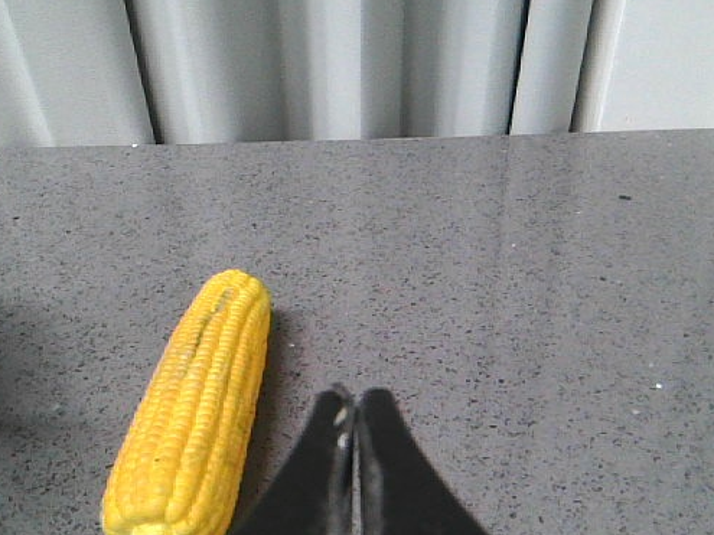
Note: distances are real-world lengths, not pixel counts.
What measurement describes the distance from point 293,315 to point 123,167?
9.18 inches

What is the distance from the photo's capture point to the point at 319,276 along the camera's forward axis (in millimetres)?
441

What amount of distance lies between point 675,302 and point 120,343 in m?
0.32

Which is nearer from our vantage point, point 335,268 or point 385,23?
point 335,268

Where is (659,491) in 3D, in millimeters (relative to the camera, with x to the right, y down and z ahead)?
(132, 97, 313)

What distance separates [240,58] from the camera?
56.5 cm

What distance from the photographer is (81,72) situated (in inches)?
21.57

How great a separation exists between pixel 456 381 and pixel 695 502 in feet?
0.39

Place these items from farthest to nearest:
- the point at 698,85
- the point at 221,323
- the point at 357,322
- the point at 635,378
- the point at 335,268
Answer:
the point at 698,85 > the point at 335,268 > the point at 357,322 > the point at 635,378 > the point at 221,323

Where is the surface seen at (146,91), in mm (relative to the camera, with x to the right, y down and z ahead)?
(-174, -146, 582)

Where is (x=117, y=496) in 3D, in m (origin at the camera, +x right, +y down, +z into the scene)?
(-0.088, 0.084, 0.262)

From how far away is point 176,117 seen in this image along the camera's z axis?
1.933 ft

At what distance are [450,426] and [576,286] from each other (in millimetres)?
139

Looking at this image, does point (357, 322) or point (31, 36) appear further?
point (31, 36)

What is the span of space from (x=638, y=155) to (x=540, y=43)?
4.64 inches

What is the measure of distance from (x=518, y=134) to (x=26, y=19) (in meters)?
0.39

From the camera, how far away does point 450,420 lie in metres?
0.35

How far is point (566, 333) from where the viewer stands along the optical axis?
1.294 feet

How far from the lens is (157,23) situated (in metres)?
0.54

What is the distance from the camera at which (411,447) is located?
0.307ft

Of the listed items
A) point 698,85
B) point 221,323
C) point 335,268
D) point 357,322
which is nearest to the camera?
point 221,323

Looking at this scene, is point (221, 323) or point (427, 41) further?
point (427, 41)

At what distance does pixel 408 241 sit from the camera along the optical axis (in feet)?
1.54
